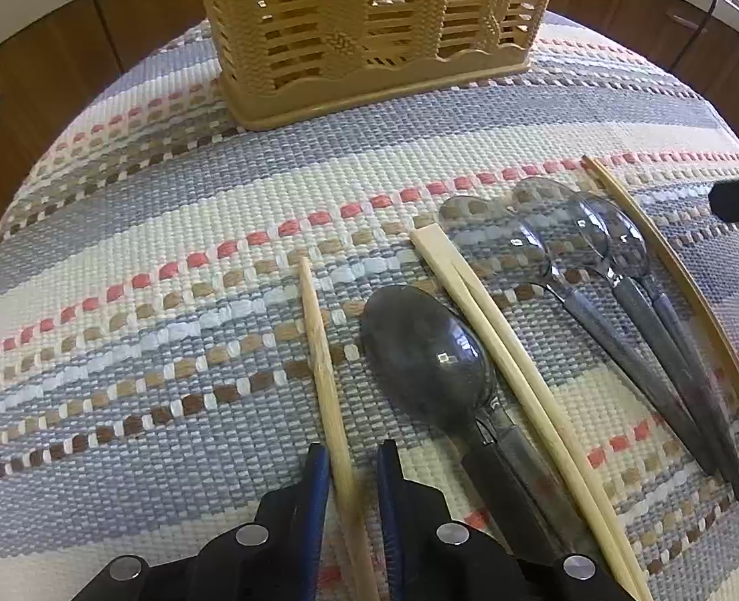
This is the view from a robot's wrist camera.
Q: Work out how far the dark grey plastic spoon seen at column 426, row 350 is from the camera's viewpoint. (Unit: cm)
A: Somewhere near 13.3 centimetres.
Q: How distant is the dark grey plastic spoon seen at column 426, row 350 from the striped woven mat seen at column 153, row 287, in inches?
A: That's roughly 4.2 inches.
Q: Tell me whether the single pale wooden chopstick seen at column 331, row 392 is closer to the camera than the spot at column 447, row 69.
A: yes
